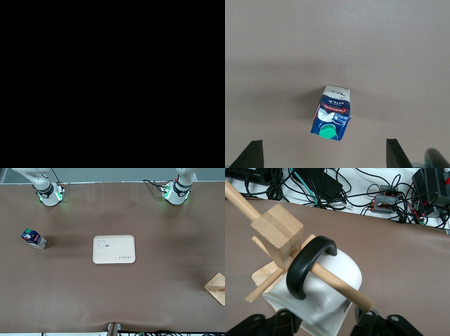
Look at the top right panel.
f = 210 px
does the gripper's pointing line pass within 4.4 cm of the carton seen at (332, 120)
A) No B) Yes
A
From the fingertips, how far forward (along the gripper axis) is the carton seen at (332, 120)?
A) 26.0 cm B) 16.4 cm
A
